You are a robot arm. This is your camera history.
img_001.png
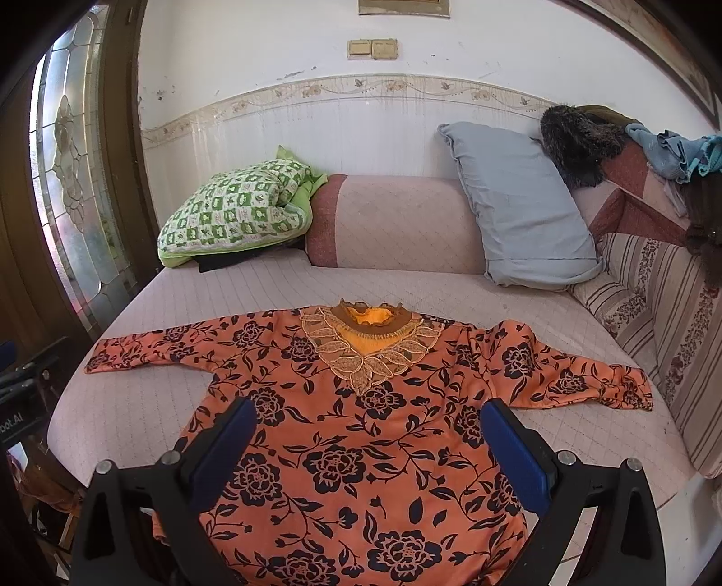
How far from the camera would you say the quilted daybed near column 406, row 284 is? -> I'd say 26.2 inches.
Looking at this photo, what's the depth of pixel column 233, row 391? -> About 15.0 inches from the camera.
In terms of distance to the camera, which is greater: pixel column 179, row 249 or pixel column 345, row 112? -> The more distant is pixel column 345, row 112.
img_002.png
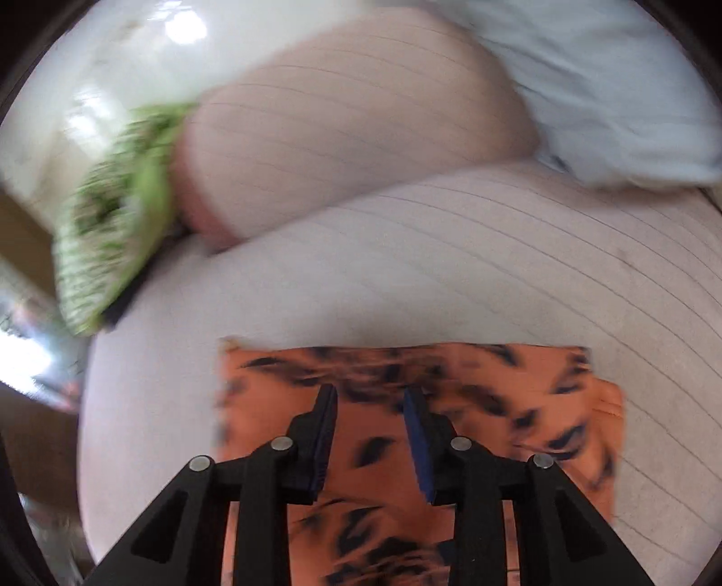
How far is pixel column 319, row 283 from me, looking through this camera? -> Looks like 10.6 inches.
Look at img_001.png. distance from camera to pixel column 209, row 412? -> The camera is 13.4 inches from pixel column 209, row 412.
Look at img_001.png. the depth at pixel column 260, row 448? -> 12.4 inches.
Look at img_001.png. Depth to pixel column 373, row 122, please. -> Roughly 33.4 inches from the viewpoint.
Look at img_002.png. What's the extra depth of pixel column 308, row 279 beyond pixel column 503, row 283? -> That's about 3.2 inches.
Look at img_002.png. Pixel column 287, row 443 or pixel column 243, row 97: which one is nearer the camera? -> Pixel column 287, row 443 is in front.
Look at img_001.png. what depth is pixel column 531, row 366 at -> I'd say 16.4 inches.
